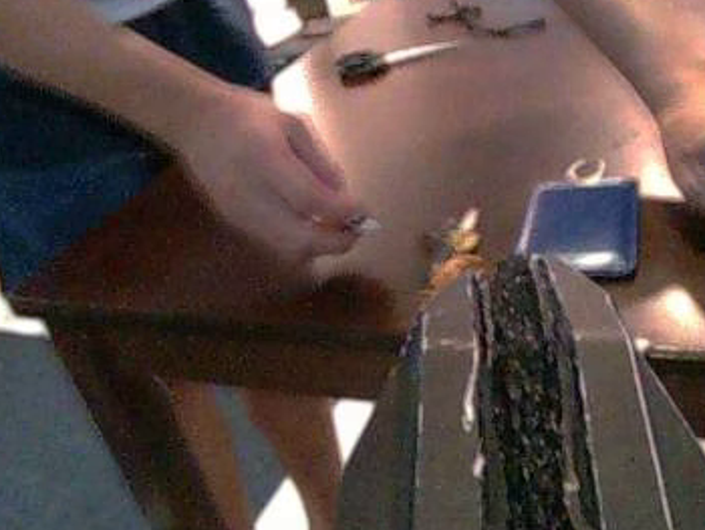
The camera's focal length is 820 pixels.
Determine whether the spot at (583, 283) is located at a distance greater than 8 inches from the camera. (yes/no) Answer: No.
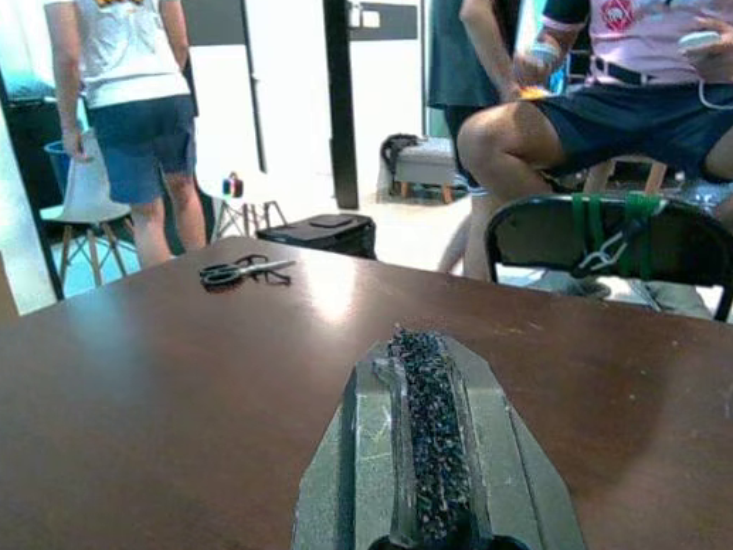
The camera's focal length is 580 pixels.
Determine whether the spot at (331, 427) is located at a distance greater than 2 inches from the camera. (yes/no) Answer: Yes.
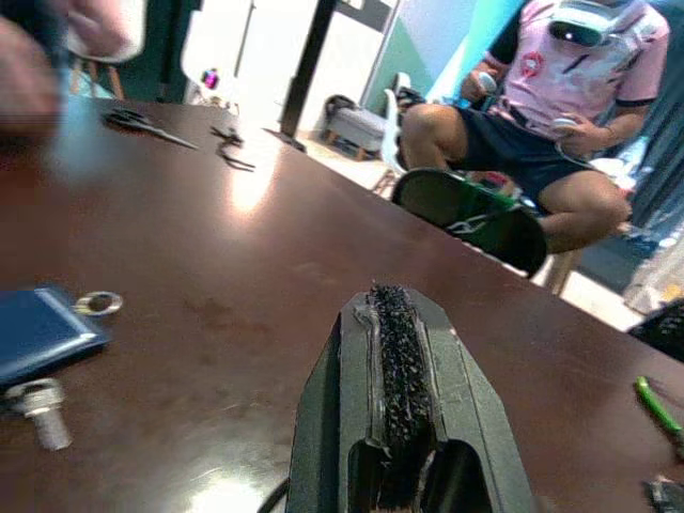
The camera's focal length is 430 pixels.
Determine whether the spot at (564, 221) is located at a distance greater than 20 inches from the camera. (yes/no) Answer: Yes.
